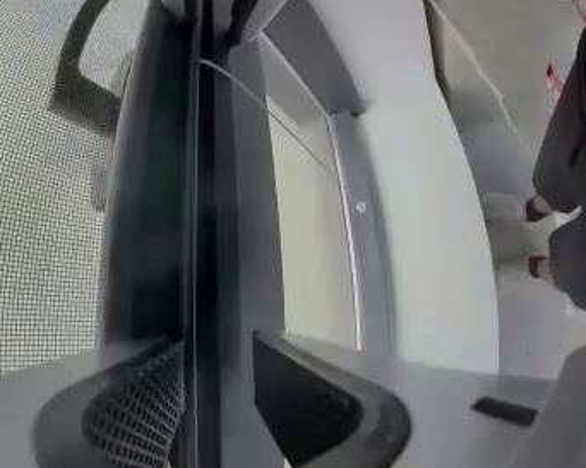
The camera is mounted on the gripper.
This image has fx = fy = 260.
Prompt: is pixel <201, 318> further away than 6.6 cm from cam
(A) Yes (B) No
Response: A

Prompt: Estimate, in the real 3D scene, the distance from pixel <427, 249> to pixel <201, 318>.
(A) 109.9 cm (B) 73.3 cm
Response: B

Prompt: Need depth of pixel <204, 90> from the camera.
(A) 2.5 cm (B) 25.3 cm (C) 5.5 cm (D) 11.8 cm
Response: D

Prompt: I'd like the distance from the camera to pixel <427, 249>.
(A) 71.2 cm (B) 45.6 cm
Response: A

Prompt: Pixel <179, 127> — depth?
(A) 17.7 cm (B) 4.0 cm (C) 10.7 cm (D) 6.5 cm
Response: C

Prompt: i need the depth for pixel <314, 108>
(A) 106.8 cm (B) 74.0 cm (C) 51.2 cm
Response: B

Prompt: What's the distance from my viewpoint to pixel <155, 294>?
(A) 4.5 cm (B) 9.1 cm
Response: B

